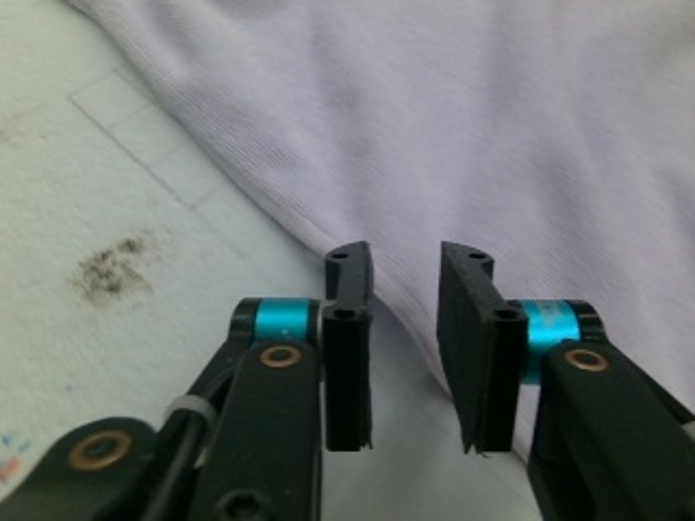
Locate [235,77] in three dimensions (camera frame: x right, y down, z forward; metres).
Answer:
(-0.042, -0.069, 0.179)

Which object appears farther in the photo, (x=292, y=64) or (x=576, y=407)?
(x=292, y=64)

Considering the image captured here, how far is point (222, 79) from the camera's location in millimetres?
178

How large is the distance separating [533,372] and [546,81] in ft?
0.49

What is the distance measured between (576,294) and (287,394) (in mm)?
101

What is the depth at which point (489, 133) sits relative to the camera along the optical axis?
0.17 metres

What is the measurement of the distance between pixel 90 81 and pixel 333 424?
16.3 cm

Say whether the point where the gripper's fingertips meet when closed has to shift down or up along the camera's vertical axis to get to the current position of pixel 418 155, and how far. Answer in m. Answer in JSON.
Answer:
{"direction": "up", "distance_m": 0.044}

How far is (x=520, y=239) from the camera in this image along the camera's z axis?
0.481 feet

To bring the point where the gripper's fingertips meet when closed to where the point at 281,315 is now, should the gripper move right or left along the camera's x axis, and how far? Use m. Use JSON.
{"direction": "left", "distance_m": 0.024}

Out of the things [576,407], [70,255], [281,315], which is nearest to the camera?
[576,407]

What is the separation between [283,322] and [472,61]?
0.15 metres

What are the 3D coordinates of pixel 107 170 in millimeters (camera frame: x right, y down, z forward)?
(-78, -29, 155)

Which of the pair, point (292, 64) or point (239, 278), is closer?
point (239, 278)

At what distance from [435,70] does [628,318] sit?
0.378ft

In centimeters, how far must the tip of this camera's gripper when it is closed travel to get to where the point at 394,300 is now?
0.7

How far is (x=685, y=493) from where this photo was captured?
0.05 meters

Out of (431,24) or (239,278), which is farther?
(431,24)

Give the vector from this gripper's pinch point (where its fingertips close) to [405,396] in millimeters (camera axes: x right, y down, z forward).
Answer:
(3, 28, 8)

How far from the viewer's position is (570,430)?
0.06 m

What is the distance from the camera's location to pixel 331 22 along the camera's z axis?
7.61 inches

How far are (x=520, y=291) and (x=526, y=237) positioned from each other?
0.03m

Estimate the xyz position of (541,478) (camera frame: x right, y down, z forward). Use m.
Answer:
(0.030, 0.033, 0.071)

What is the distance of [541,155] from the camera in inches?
6.48

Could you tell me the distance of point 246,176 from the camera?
0.509 feet

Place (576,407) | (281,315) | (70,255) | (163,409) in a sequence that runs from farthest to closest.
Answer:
1. (70,255)
2. (163,409)
3. (281,315)
4. (576,407)

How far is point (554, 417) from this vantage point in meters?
0.07
